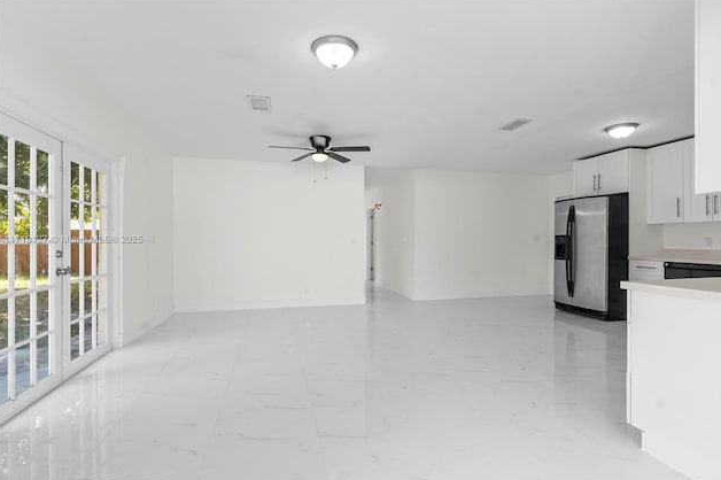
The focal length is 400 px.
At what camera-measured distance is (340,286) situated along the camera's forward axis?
22.1ft

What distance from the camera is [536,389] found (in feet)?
9.69

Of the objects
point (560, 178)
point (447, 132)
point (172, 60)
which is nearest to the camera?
point (172, 60)

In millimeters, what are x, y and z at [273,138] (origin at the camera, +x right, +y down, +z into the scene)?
(-1080, -1266, 4987)

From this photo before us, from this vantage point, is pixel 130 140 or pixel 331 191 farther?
pixel 331 191

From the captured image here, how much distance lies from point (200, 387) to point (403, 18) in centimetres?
288

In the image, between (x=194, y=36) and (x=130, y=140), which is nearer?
(x=194, y=36)

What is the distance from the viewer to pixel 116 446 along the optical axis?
2.16 meters

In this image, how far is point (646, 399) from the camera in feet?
6.87

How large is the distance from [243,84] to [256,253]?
3522 mm

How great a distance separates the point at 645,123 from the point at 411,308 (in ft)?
12.7

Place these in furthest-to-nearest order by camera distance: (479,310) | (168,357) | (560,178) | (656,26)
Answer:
(560,178) > (479,310) > (168,357) > (656,26)

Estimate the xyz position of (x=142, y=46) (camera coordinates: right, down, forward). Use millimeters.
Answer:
(-1436, -1277, 2647)

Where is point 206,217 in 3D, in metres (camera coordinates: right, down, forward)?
(-2.38, -0.35, 6.19)

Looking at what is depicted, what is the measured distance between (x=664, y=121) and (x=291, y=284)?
5.33 meters

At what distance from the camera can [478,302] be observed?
6895 mm

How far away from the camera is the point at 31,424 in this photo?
2.41 metres

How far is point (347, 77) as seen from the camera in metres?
3.16

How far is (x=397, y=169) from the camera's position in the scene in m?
7.25

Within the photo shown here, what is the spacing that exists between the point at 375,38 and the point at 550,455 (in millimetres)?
2587

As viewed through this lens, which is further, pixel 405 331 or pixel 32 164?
pixel 405 331

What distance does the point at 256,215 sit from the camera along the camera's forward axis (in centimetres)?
639

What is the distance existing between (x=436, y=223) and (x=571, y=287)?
7.99 ft
